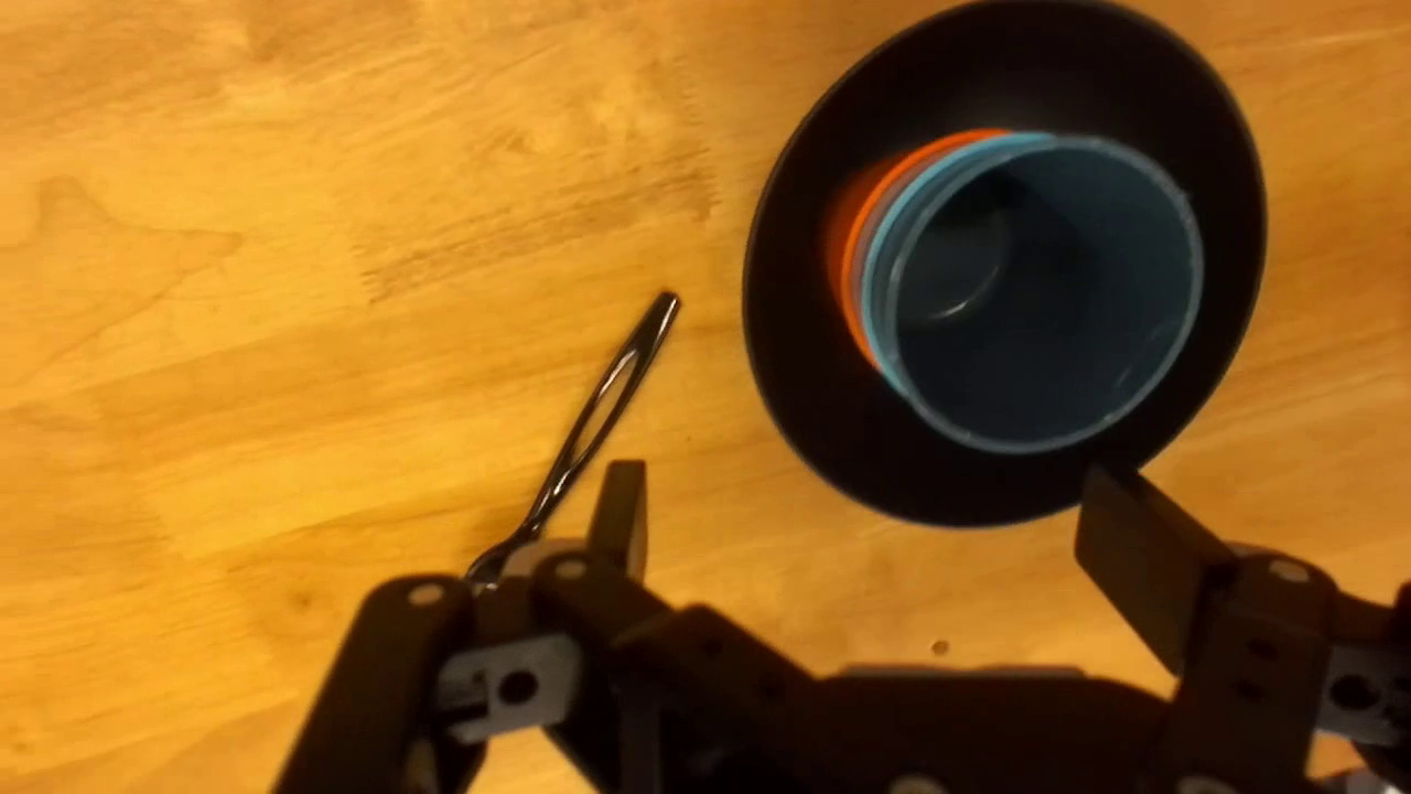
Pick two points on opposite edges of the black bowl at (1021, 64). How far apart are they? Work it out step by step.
Real size ≈ 16.3 cm
Edge pixels: (746, 263), (1262, 263)
Size in the image = 1262 - 746 = 516 px
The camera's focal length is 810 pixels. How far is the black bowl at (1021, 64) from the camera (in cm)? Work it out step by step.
Depth = focal length × real size / size in the image = 810 × 16.3 / 516 = 25.6 cm
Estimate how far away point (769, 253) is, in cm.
25.2
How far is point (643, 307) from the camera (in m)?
0.312
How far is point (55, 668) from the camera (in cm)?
33.8
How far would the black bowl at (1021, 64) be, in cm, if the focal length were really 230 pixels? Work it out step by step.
Depth = focal length × real size / size in the image = 230 × 16.3 / 516 = 7.3 cm
